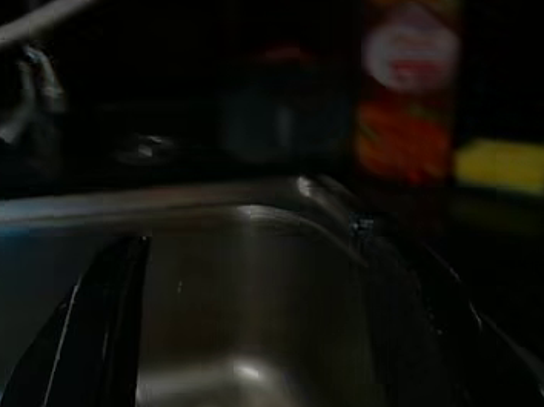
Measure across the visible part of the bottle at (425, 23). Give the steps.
Actual span: about 8.1 cm
Opposite edges: (367, 19), (459, 26)
Span in the image = sqrt((459 - 367)^2 + (26 - 19)^2) = 92 px
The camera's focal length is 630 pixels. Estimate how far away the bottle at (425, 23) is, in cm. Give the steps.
Depth = focal length * actual span / span in the image = 630 * 8.1 / 92 = 55.5 cm
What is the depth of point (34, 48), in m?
0.60
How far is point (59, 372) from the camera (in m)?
0.07
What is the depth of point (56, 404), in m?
0.07
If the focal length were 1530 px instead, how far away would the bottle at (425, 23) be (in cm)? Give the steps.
Depth = focal length * actual span / span in the image = 1530 * 8.1 / 92 = 134.7 cm
